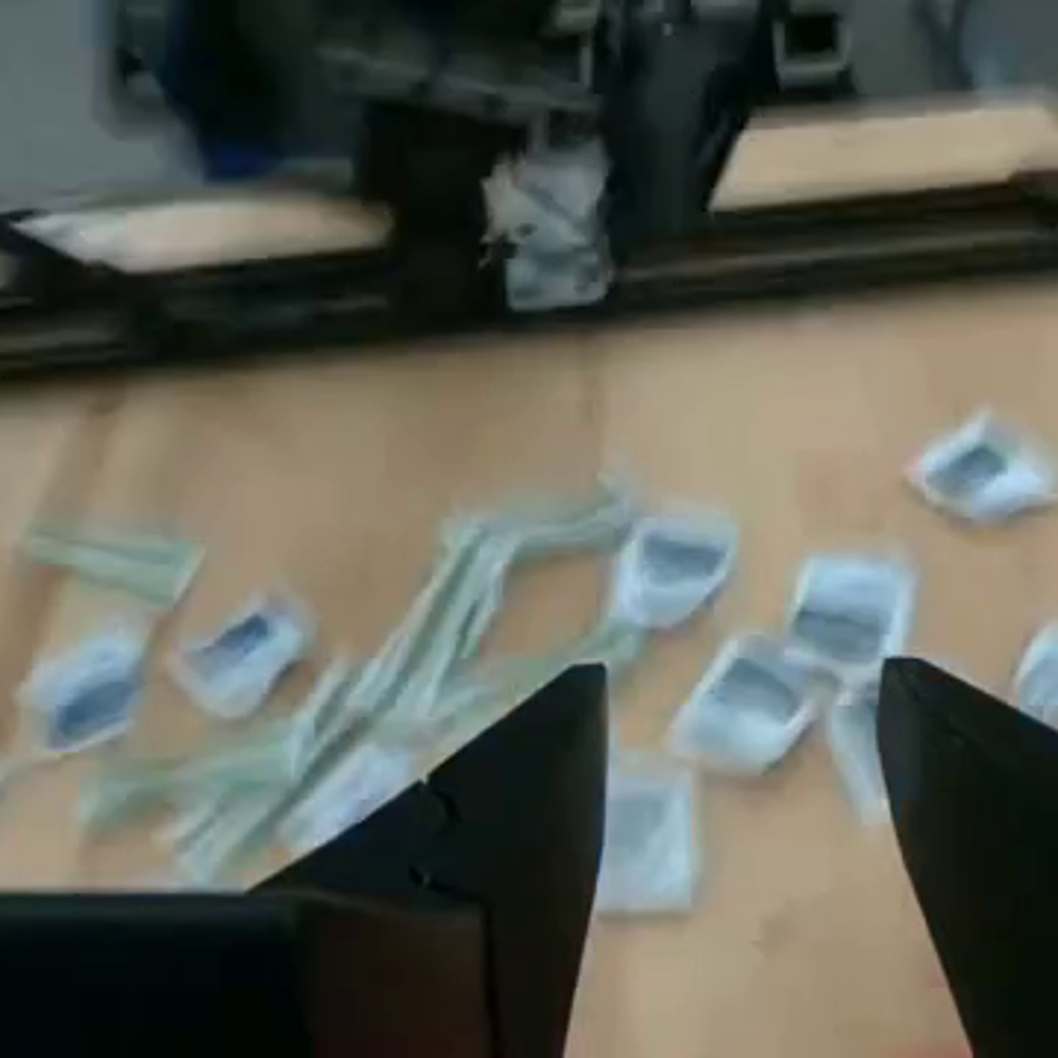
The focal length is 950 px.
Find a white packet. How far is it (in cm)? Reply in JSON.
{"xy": [985, 474], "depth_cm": 41.6}
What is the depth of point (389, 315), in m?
0.488
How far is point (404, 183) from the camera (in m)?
0.439
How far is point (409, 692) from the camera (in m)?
0.362
